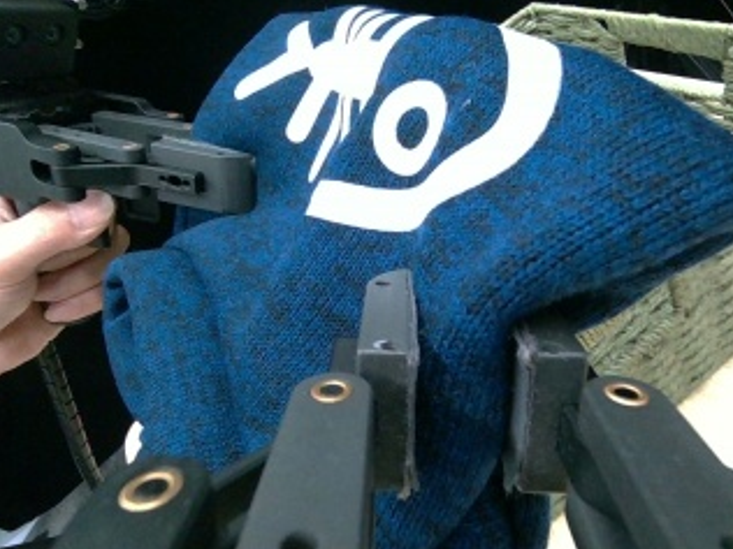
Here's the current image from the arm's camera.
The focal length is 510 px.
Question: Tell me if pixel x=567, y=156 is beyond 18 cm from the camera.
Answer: no

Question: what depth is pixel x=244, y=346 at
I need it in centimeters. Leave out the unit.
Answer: 14.6

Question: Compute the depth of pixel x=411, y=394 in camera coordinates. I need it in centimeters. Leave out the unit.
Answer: 7.6

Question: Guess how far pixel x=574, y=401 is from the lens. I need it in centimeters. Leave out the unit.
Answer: 7.5

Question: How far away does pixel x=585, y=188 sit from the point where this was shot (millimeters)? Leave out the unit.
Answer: 78

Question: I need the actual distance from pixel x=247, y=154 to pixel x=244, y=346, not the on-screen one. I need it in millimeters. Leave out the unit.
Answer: 85

